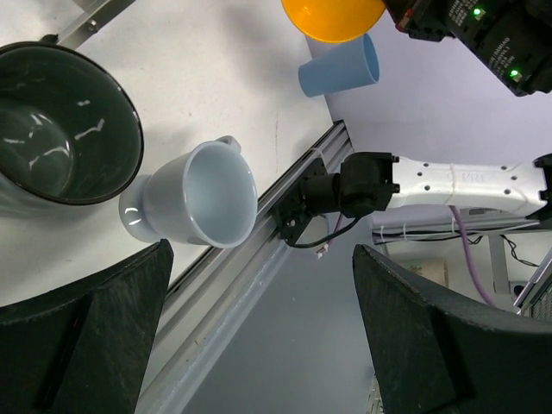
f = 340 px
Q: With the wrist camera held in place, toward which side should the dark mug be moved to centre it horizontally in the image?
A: Right.
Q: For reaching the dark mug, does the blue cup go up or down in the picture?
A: Down.
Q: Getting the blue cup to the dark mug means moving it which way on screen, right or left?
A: Left.
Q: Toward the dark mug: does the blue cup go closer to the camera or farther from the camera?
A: Closer.
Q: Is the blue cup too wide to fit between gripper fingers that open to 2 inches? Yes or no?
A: Yes.
